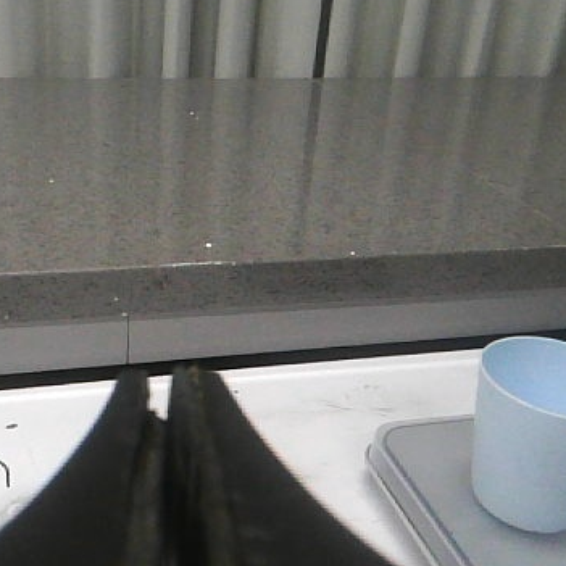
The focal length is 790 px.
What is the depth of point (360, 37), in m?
1.208
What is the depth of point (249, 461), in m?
0.088
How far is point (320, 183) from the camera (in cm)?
75.3
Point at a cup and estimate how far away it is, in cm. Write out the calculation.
Position in the image: (529, 452)
Edges: (540, 530), (564, 342)
Apparent span = √((564 - 540)² + (530 - 342)²) = 190 px
Physical span ≈ 10.1 cm
Depth = focal length × physical span / apparent span = 790 × 10.1 / 190 = 42.0 cm
